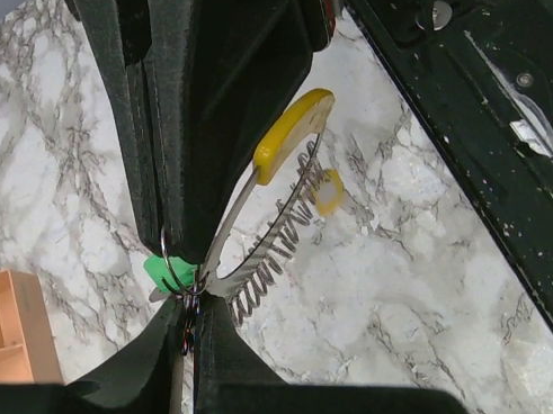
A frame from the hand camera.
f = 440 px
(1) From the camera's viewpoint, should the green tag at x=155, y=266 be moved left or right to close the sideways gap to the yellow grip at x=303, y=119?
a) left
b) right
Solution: b) right
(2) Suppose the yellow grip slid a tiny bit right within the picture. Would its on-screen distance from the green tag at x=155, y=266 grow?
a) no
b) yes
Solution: b) yes
